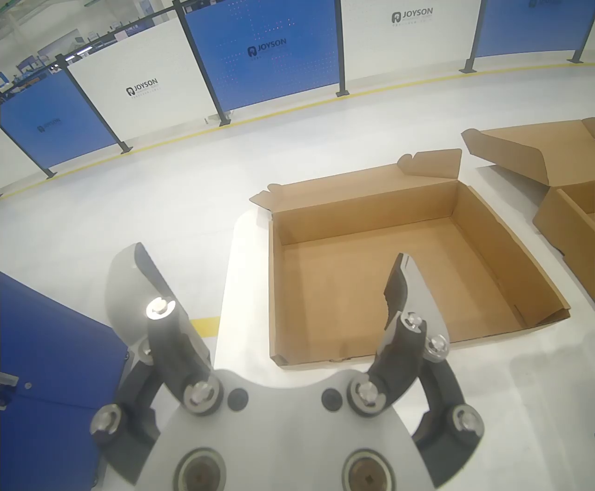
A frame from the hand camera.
Operator: Can you tell me which is farther away, the spot at pixel (459, 357) or the spot at pixel (94, 268)?
Options: the spot at pixel (94, 268) | the spot at pixel (459, 357)
Robot: the spot at pixel (94, 268)
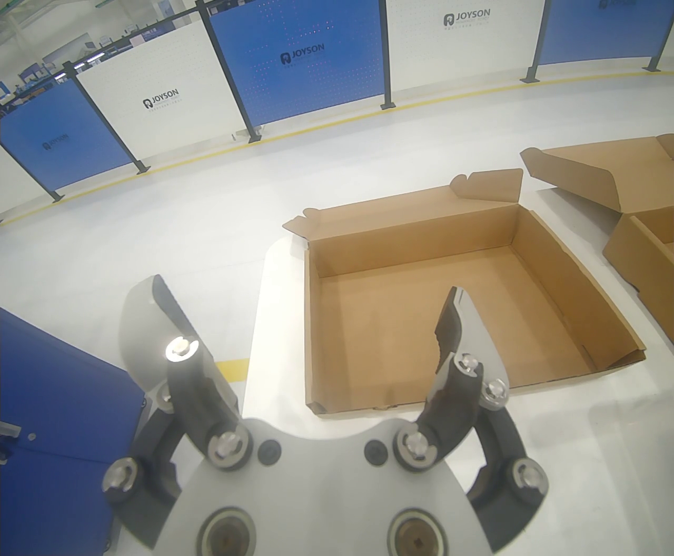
Operator: Can you tell me which is farther away, the spot at pixel (136, 237) or the spot at pixel (108, 295)?
Options: the spot at pixel (136, 237) | the spot at pixel (108, 295)
Robot: the spot at pixel (136, 237)
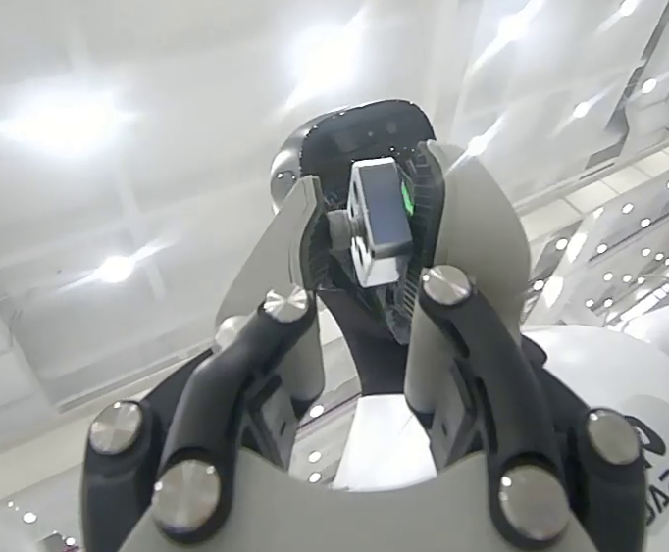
Operator: Can you tell me which is farther away, the spot at pixel (49, 208) or the spot at pixel (629, 383)?
Options: the spot at pixel (629, 383) | the spot at pixel (49, 208)
Robot: the spot at pixel (49, 208)
